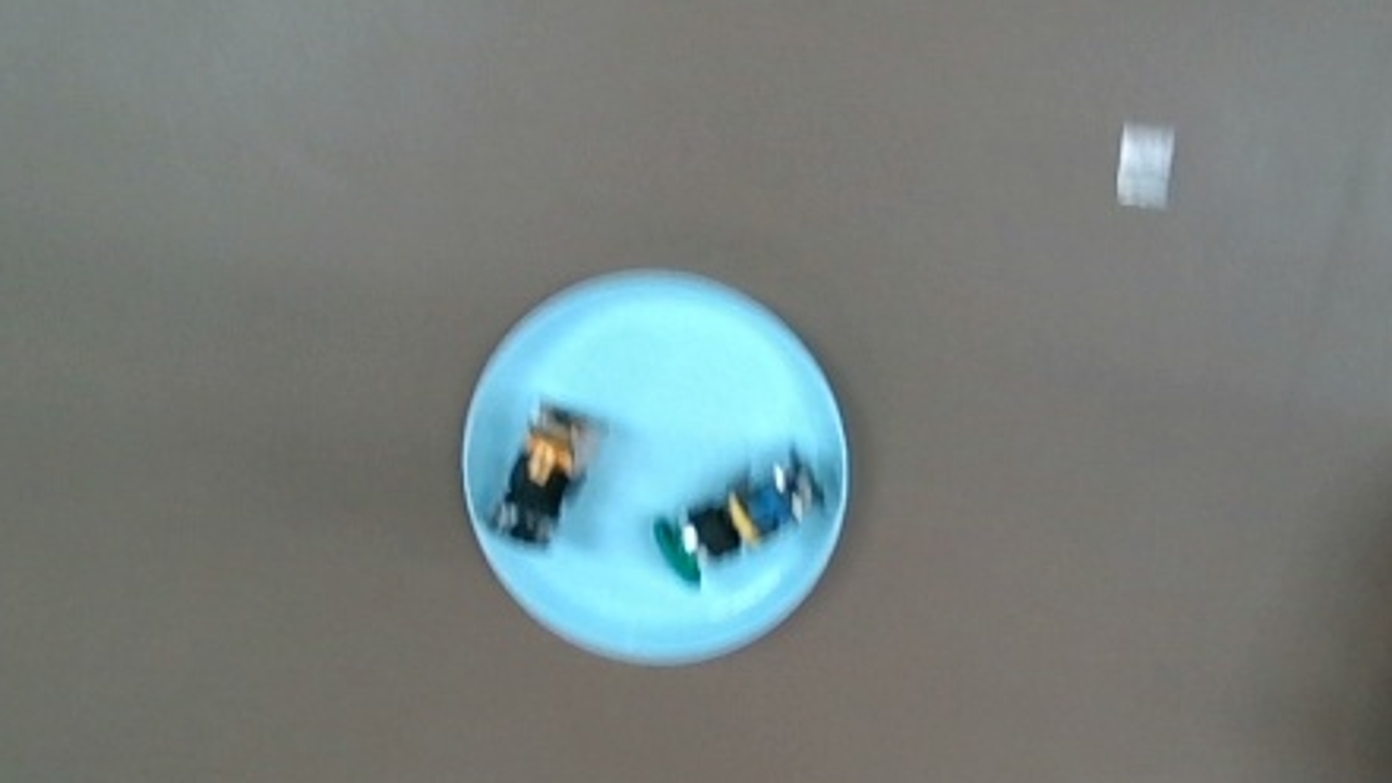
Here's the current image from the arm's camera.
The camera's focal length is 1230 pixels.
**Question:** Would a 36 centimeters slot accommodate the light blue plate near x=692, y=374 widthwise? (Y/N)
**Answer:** Y

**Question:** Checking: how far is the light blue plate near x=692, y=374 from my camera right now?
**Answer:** 0.591 meters

